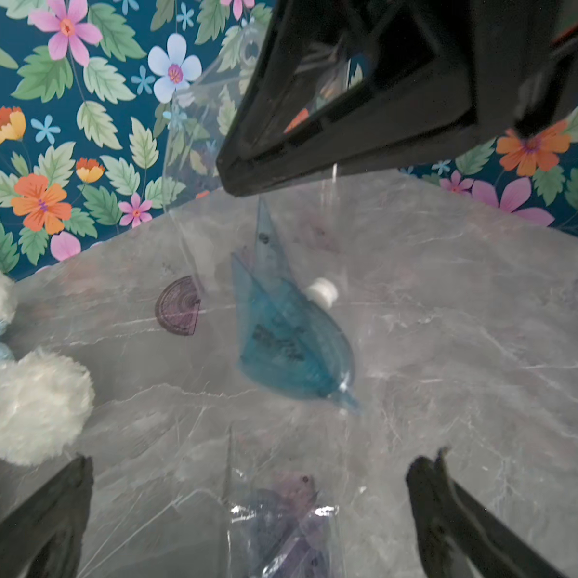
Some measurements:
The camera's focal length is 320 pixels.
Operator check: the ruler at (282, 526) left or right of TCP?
right

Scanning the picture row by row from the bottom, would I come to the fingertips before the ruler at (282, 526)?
no

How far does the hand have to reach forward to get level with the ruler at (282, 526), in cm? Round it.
8

